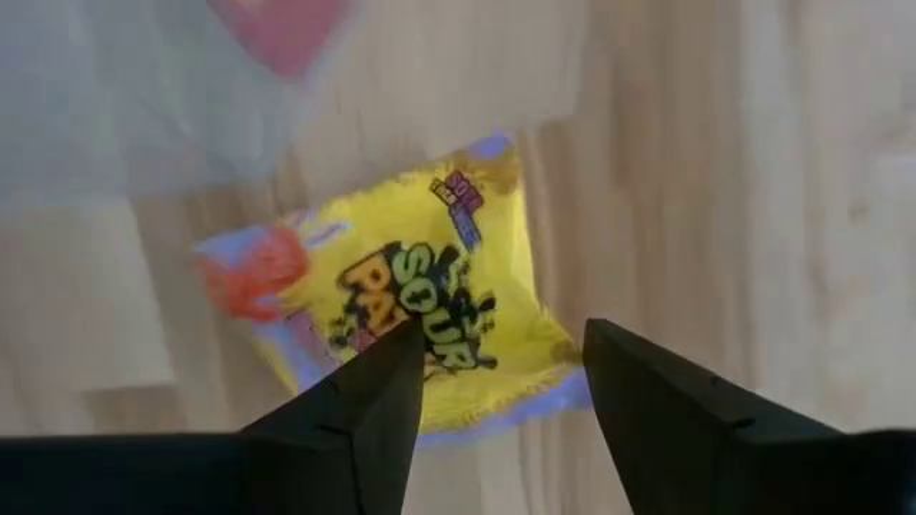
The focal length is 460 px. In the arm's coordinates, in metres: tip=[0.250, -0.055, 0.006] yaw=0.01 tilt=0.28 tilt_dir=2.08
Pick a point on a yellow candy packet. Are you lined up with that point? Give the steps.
Yellow candy packet: pixel (408, 309)
Spot straight below the gripper: (512, 331)
Error right in the image: about -0.025 m
Error up in the image: about 0.005 m
Image right, in the arm's axes = (cos(yaw), sin(yaw)) = (cos(0.01), sin(0.01)) = (1.000, 0.010)
Image up, in the arm's axes = (-sin(yaw), cos(yaw)) = (-0.010, 1.000)
Move = error right * image right + error up * image up = -0.025 * (1.000, 0.010) + 0.005 * (-0.010, 1.000) = (-0.025, 0.005) m
Goal = tip + move = (0.250, -0.055) + (-0.025, 0.005) = (0.225, -0.050) m
Length of the move = sqrt((-0.025)^2 + 0.005^2) = 0.025 m
Lined up (within 0.02 m)? 0.025 >= 0.02, so no
